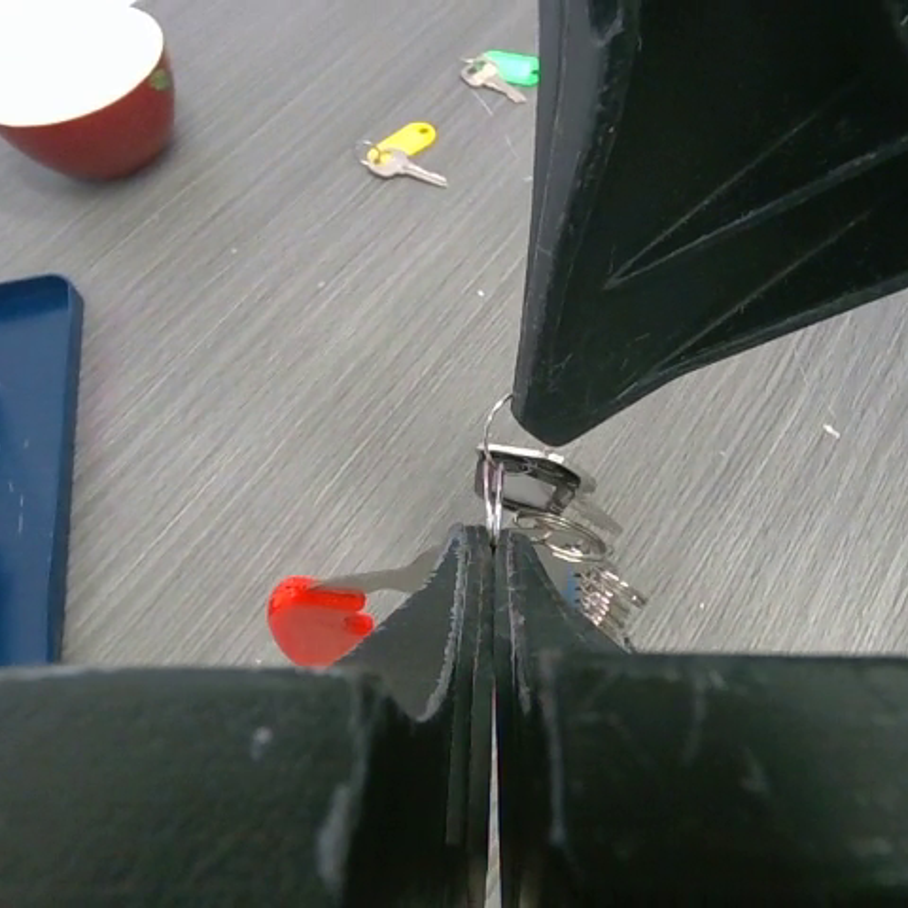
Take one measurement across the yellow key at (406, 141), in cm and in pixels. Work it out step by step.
Real size ≈ 4.8 cm
Endpoints: (370, 160), (434, 127)
Size in pixels = √((434 − 370)² + (160 − 127)²) = 72 px
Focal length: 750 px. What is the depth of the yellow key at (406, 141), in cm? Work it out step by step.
Distance from the camera = focal length × real size ÷ size in pixels = 750 × 4.8 ÷ 72 = 50.0 cm
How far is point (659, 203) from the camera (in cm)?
10.7
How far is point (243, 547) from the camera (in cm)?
33.9
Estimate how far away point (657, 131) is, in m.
0.099
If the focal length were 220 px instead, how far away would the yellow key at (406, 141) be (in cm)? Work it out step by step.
Distance from the camera = focal length × real size ÷ size in pixels = 220 × 4.8 ÷ 72 = 14.7 cm
